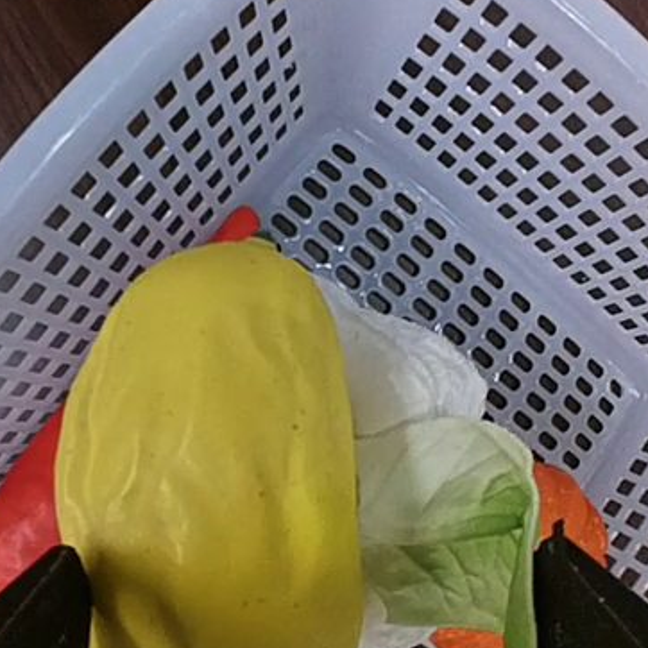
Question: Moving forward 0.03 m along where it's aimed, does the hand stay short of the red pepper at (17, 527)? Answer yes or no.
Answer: yes

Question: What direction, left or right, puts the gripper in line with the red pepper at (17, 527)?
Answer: left

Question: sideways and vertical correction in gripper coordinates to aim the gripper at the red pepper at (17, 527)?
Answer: left by 0.097 m, down by 0.065 m

